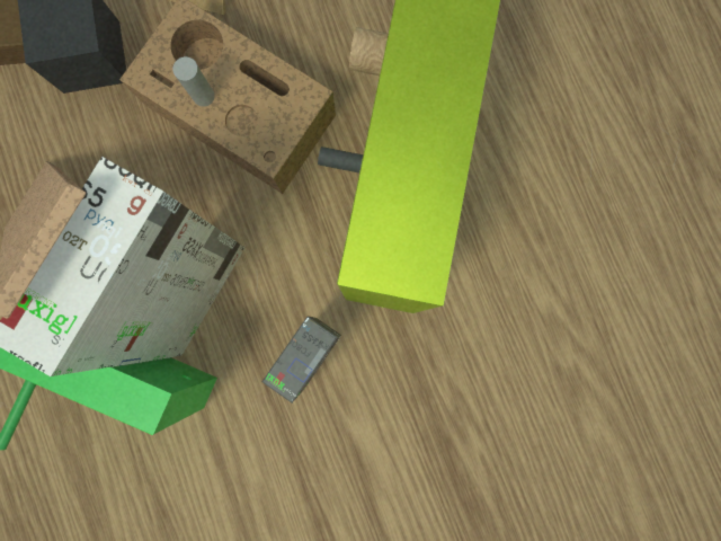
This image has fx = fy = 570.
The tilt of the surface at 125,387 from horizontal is 0 deg.
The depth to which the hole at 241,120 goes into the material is 4 millimeters.
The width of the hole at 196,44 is 37 millimeters.
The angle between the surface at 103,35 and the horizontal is 90 deg.
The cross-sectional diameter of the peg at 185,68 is 15 millimeters.
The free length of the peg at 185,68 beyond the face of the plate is 43 millimeters.
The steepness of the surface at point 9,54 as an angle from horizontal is 90 deg.
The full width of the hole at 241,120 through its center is 23 millimeters.
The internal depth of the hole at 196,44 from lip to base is 26 millimeters.
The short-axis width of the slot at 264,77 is 10 millimeters.
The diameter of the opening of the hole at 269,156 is 8 millimeters.
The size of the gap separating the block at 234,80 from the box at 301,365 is 99 millimeters.
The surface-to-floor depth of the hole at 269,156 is 4 millimeters.
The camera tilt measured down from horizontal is 84 deg.
